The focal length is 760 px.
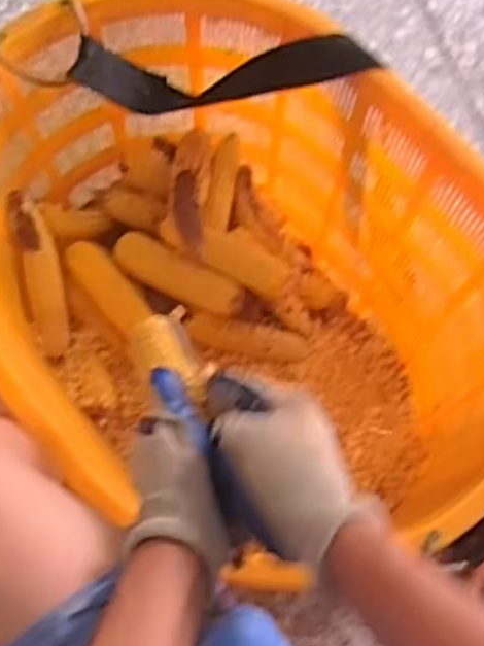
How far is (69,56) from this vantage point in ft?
2.800

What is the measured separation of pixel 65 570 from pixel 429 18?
1148 millimetres

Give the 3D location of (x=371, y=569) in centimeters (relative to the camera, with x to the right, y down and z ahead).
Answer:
(6.4, 12.1, 36.2)

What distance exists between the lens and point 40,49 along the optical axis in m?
0.836

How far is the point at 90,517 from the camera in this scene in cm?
45.2

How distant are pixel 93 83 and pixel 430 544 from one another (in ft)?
1.931

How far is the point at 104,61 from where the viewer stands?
0.838 meters

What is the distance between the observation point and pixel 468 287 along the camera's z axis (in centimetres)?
79.2

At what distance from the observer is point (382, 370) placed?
95.9 cm

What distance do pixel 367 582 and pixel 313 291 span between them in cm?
61.7

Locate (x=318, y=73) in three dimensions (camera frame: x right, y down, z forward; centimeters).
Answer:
(7.9, -25.1, 81.3)

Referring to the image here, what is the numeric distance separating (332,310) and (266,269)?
14.6 cm

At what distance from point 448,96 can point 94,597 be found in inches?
40.69

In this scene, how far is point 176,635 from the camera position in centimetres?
37.2

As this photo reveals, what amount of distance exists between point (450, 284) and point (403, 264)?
7.9cm

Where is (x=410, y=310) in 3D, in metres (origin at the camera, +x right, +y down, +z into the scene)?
(0.200, -0.012, 0.909)

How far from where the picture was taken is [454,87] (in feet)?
4.017

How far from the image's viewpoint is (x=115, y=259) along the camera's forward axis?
943 millimetres
